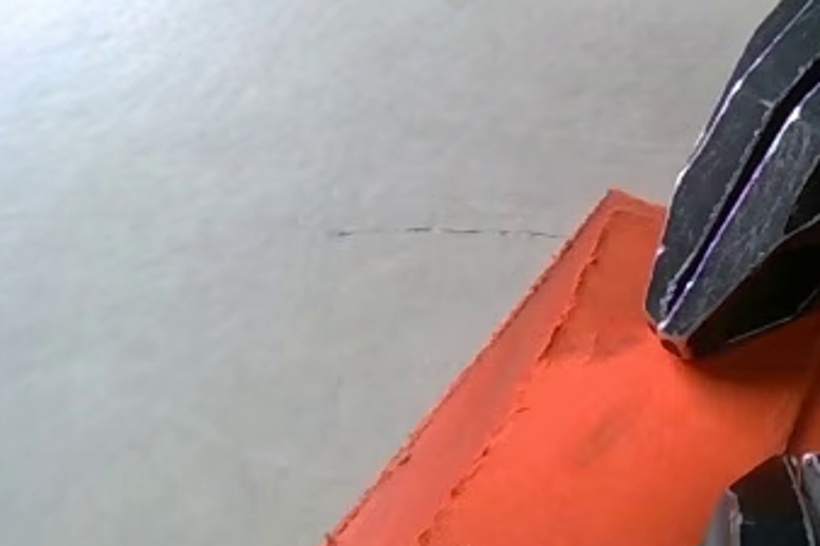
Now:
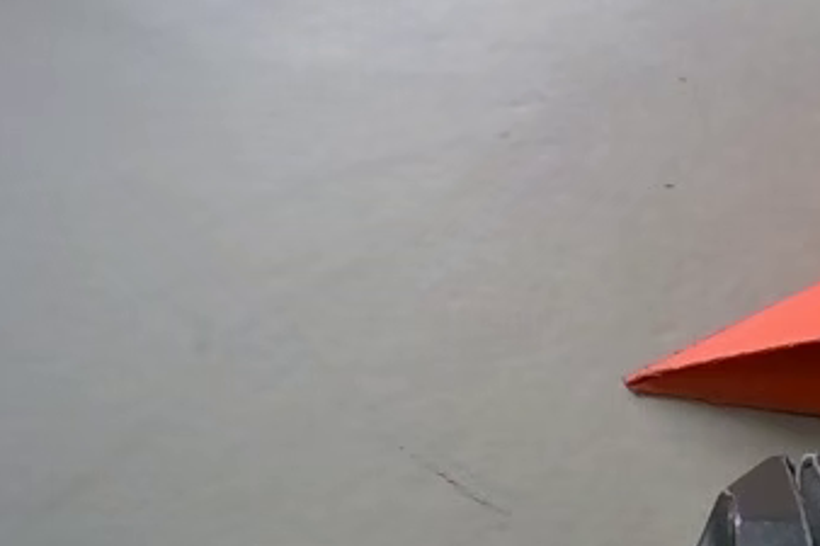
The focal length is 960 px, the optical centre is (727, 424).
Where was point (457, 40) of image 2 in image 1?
out of view
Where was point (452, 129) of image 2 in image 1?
out of view
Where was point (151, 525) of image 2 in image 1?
out of view
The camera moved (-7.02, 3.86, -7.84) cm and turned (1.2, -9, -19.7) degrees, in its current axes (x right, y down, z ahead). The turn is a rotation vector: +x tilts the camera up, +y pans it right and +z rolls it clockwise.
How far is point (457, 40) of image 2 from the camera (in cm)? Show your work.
Match in image 1: out of view, so can't triangulate
Estimated depth ~ 20.7 cm
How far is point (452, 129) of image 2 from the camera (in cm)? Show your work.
Match in image 1: out of view, so can't triangulate
Estimated depth ~ 18.5 cm
